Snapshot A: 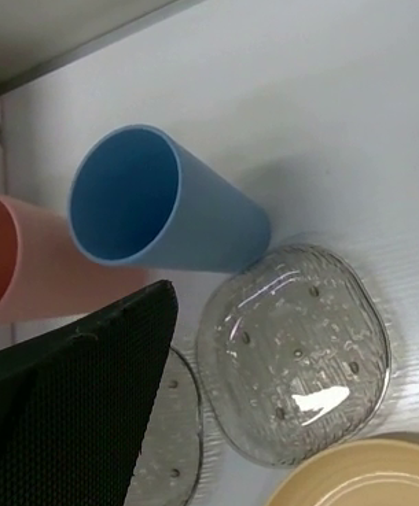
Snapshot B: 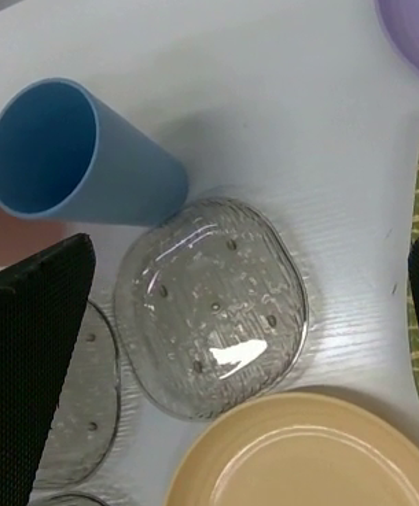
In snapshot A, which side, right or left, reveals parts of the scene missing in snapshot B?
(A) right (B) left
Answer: (B)
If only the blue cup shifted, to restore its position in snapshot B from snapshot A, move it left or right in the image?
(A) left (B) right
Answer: (A)
